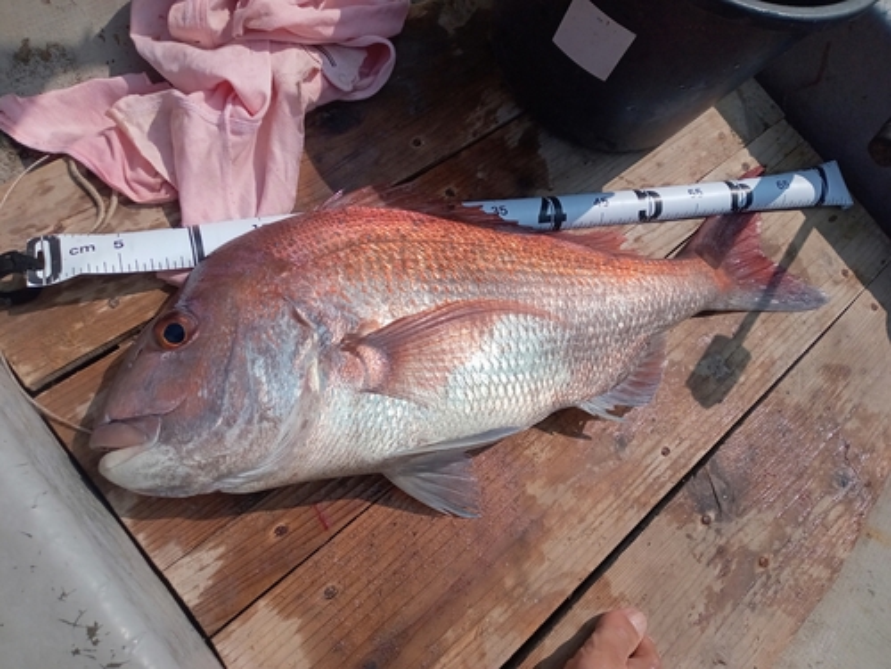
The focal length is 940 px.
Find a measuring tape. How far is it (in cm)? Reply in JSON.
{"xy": [510, 211], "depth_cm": 81.3}
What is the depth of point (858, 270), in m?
0.959
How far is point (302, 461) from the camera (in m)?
0.668
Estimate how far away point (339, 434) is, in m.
0.668
